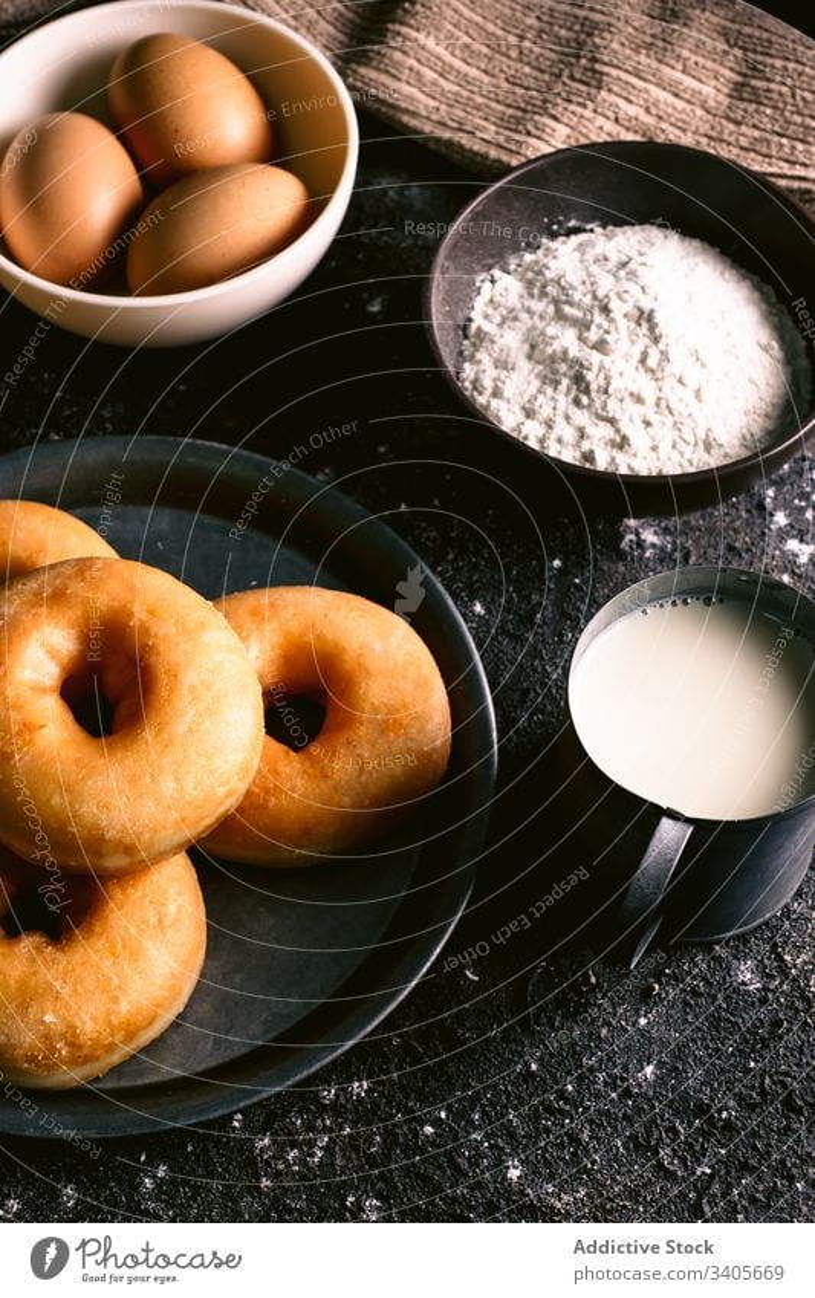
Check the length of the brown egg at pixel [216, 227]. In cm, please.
6.0 cm
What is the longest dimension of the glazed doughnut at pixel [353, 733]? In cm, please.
7.3 cm
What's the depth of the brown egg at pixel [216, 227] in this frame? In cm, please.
68.3 cm
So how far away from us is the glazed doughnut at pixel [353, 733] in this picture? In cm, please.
61.8 cm
